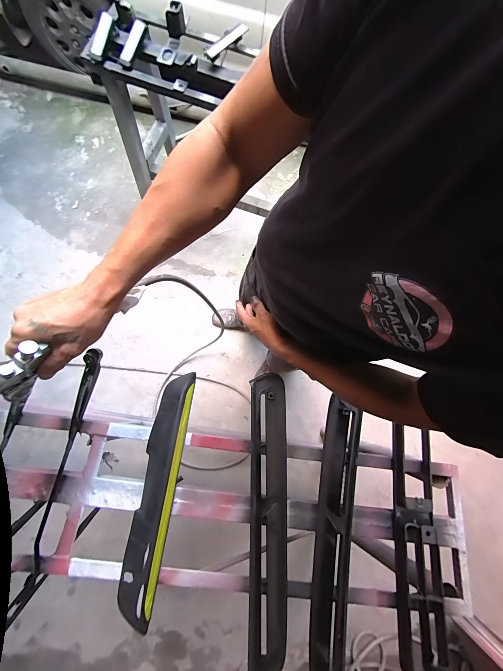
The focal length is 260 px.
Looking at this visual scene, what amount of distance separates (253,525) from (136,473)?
789mm

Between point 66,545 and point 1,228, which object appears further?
point 1,228

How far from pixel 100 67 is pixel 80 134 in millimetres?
1333

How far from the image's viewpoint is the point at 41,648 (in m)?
1.118

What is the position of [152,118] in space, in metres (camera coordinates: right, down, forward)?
(-0.676, -1.481, 1.792)

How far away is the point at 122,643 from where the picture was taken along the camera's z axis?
3.647ft

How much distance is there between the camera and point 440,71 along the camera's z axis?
136mm

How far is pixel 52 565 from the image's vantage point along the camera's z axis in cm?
48.2

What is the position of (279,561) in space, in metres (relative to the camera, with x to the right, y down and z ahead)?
(0.053, 0.434, 0.504)

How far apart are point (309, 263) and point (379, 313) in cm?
9.8

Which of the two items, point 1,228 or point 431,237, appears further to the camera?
point 1,228

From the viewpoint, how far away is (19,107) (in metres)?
1.863

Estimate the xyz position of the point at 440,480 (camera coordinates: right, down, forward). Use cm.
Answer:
(43.9, 33.8, 60.9)

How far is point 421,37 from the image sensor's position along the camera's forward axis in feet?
0.452

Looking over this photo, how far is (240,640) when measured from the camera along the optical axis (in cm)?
112.4

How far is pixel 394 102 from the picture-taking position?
157mm

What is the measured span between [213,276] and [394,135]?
1.410 metres

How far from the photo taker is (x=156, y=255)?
1.055ft

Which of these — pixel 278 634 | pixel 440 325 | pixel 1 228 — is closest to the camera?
pixel 440 325

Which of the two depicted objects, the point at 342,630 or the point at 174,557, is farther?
the point at 174,557

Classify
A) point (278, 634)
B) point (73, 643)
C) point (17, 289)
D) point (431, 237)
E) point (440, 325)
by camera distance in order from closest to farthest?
point (431, 237)
point (440, 325)
point (278, 634)
point (73, 643)
point (17, 289)

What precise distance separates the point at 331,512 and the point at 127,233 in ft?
2.044

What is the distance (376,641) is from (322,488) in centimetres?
129.6
